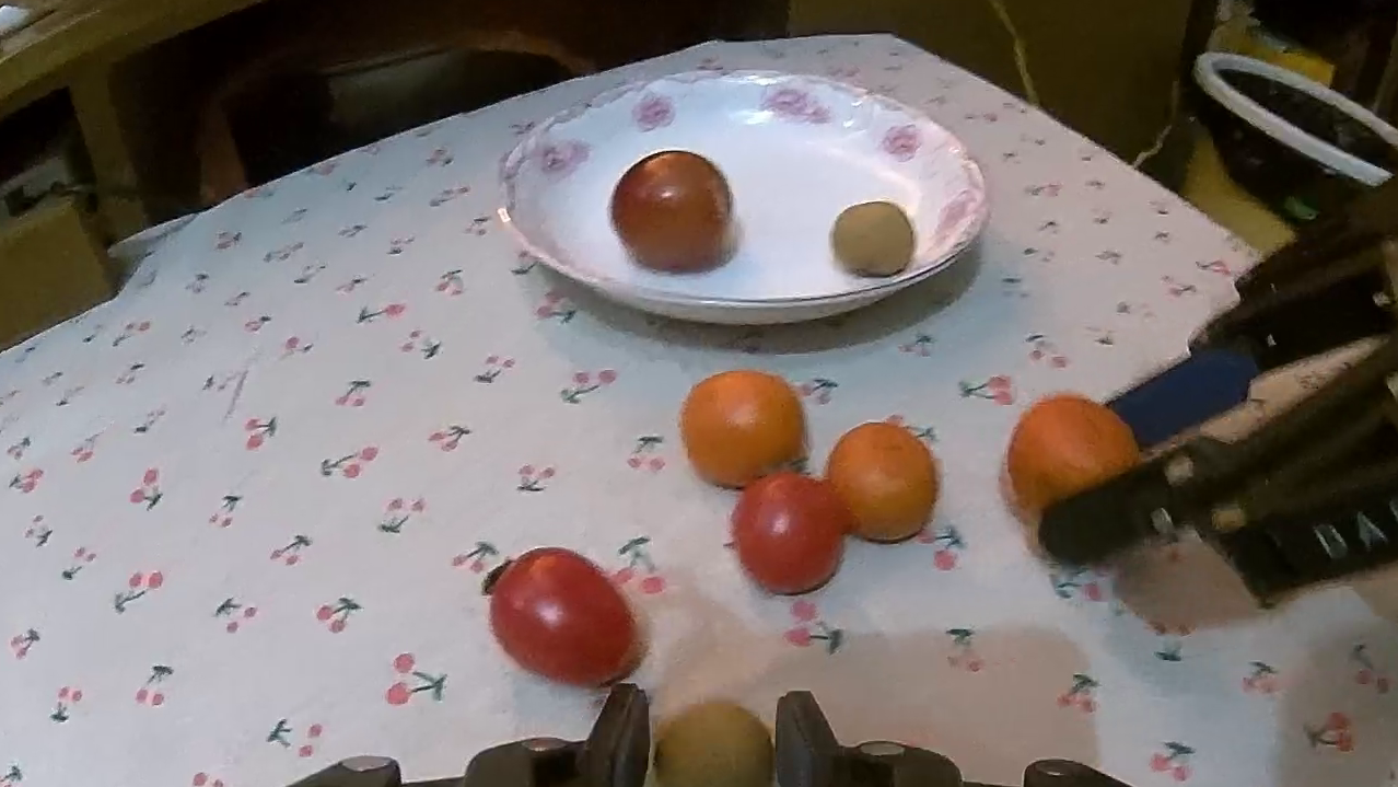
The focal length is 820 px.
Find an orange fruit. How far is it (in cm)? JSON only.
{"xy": [878, 466], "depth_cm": 20.4}
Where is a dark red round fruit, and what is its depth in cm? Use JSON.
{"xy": [556, 615], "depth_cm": 17.5}
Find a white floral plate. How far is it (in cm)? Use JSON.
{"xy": [800, 146], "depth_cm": 33.4}
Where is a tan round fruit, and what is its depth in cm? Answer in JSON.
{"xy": [714, 753], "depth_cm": 14.5}
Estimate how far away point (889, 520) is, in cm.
20.5
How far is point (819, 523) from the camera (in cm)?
19.6
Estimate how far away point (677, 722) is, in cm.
15.0
